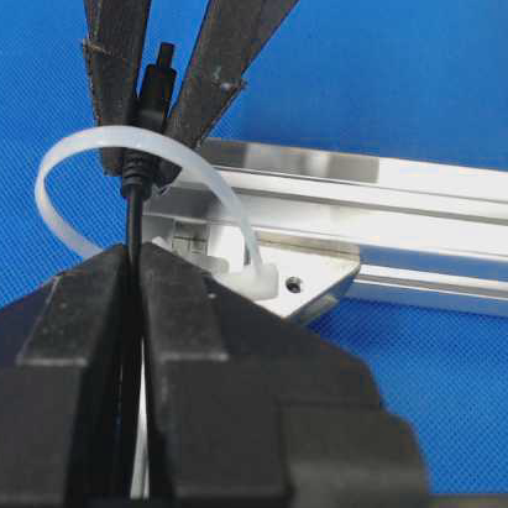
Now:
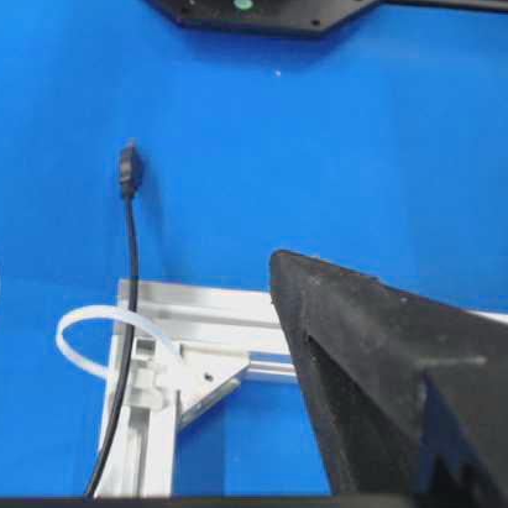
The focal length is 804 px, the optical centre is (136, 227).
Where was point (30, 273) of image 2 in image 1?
[11, 132]
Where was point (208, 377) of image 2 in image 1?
[292, 287]
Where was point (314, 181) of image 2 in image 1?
[434, 20]
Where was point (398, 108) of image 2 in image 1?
out of view
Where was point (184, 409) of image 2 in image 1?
hidden
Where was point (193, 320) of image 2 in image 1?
[268, 196]
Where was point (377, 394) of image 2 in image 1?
on the gripper
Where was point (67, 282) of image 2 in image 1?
hidden
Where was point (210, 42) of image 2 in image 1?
out of view
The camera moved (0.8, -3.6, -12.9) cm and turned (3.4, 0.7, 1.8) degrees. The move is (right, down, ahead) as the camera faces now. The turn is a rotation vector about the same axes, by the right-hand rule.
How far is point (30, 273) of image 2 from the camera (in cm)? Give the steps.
In image 1: (11, 132)
Lens distortion: small
Without the rotation = (11, 132) rotated by (-3.4, -0.7, -1.8) degrees = (-1, 184)
Disparity in y = 184 - 273 = -89 px
Pixels from centre = 184 - 227 = -43 px
Depth = (focal length * move down - pixels from centre * move ahead) / disparity = (804 * (-3.6) - (-43) * (-12.9)) / (-89) = (-2894.4 - 554.7) / (-89) = -3449.1 / (-89) = 38.8 cm
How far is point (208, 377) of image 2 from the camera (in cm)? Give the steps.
In image 1: (292, 287)
Lens distortion: small
Without the rotation = (292, 287) rotated by (-3.4, -0.7, -1.8) degrees = (285, 330)
Disparity in x = 285 - 208 = 77 px
Pixels from centre = 285 - 136 = 149 px
Depth = (focal length * move right - pixels from centre * move ahead) / disparity = (804 * 0.8 - 149 * (-12.9)) / 77 = (643.2 - (-1922.1)) / 77 = 2565.3 / 77 = 33.3 cm
